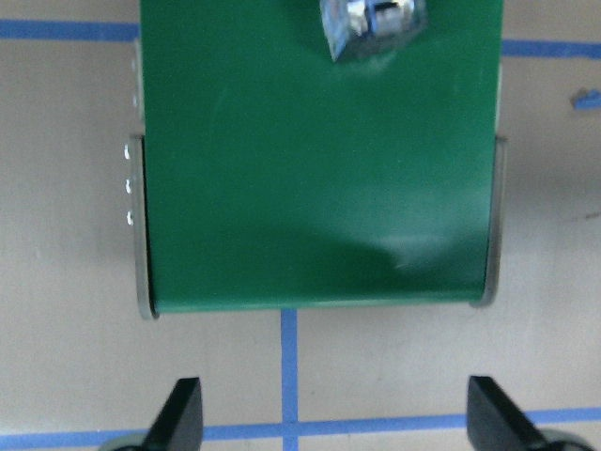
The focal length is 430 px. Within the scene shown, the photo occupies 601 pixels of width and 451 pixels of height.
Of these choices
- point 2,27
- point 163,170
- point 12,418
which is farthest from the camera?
point 12,418

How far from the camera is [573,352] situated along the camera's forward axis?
0.285 metres

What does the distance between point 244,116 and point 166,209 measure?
5.4 centimetres

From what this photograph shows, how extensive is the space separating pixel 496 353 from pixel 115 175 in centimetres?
26.0

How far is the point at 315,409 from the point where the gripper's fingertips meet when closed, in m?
0.127

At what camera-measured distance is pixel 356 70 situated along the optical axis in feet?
0.631

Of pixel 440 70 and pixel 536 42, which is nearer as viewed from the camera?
pixel 440 70

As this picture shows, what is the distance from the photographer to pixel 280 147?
0.634 ft

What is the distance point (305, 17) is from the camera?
0.615ft

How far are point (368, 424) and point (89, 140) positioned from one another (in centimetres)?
24.2

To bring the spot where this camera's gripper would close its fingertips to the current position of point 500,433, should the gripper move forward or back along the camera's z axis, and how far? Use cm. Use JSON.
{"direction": "back", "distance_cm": 4.0}

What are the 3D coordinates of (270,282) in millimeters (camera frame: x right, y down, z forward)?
(-15, 26, 198)

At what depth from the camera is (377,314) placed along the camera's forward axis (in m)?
0.271

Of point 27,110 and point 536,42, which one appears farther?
point 536,42

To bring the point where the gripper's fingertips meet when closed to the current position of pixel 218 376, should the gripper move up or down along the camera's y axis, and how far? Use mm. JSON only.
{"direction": "down", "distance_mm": 34}

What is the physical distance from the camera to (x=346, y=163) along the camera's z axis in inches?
7.76

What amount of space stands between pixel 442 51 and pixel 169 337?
0.214 meters

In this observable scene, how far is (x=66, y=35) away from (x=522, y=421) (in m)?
0.274

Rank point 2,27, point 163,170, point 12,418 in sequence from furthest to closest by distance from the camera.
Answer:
point 12,418 → point 2,27 → point 163,170

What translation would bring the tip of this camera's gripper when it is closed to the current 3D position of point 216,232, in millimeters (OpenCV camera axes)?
(-51, -55, 35)

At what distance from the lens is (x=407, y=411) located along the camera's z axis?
0.281m

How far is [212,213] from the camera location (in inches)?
7.64

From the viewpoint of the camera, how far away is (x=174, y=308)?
0.645 ft

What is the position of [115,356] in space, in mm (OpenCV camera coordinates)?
(-113, 79, 259)

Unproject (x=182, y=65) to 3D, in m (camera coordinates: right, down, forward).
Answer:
(-0.052, -0.068, 0.185)

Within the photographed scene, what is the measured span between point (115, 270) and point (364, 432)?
0.186m

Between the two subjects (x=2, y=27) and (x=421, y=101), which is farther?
(x=2, y=27)
